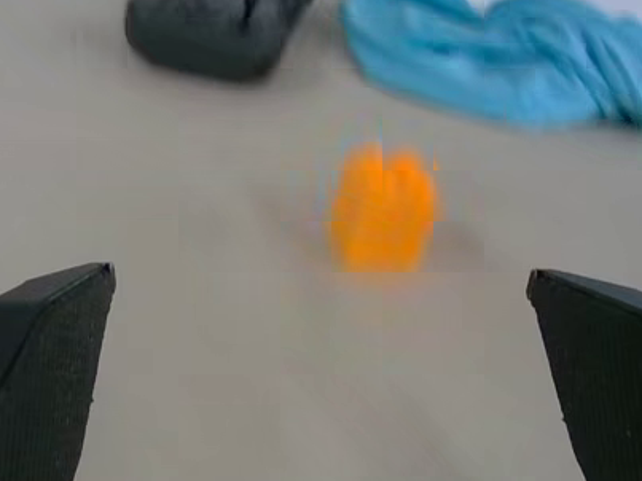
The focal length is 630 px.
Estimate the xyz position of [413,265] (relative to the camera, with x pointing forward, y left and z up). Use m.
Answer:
(0.260, -0.037, -0.010)

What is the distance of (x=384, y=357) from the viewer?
214 millimetres

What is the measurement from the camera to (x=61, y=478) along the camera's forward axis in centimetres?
7.5

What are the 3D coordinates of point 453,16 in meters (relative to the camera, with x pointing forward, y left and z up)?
(0.537, -0.110, 0.188)

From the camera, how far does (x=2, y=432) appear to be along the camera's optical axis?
0.060m

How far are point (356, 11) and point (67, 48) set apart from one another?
0.771 ft

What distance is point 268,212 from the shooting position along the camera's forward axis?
268mm

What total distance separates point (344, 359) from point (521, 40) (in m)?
0.359

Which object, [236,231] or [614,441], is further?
[236,231]

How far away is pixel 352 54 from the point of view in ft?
1.550

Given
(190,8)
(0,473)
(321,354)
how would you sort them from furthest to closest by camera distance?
(190,8) > (321,354) > (0,473)

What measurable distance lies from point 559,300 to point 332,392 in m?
0.112

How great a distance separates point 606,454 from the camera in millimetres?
81

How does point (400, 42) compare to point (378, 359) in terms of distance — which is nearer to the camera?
point (378, 359)

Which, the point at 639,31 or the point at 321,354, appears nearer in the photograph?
the point at 321,354

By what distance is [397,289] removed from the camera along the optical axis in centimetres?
24.5

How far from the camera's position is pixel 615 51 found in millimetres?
465

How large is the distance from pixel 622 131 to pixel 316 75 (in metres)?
0.224

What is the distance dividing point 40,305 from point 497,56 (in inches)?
17.98

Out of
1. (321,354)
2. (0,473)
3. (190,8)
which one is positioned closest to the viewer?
(0,473)

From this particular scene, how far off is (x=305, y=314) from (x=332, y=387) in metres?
0.034

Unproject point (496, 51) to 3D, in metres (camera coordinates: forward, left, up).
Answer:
(0.476, -0.129, 0.140)

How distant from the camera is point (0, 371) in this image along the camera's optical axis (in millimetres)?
62
